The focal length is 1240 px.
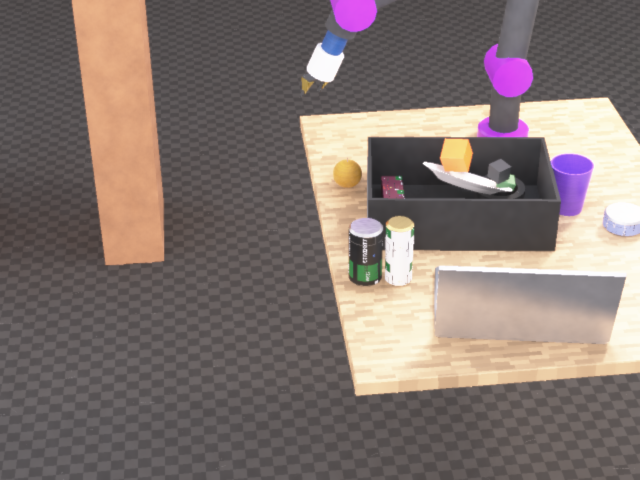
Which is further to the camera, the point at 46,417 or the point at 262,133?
the point at 262,133

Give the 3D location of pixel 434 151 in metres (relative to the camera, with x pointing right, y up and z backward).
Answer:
(0.247, 0.191, -2.673)

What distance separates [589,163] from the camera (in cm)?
259.4

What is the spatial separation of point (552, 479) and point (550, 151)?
2.684ft

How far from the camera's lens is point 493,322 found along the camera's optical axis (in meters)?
2.227

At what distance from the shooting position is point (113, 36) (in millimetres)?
3408

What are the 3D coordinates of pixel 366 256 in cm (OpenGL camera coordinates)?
(8.9, -3.2, -236.5)

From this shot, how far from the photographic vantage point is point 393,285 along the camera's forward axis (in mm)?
2406

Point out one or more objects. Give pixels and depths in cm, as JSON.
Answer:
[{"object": "can", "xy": [622, 219], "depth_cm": 253.8}]

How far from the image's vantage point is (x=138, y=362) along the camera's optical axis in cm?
343.2

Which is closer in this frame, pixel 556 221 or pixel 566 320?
pixel 566 320

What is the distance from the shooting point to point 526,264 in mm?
2468

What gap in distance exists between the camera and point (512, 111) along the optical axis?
2817 mm

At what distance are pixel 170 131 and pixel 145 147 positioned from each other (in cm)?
93.9

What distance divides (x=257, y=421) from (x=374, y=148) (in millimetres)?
915

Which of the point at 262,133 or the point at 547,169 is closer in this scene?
the point at 547,169

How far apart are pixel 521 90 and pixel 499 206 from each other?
43.1cm

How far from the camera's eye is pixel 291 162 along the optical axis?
434.3 cm
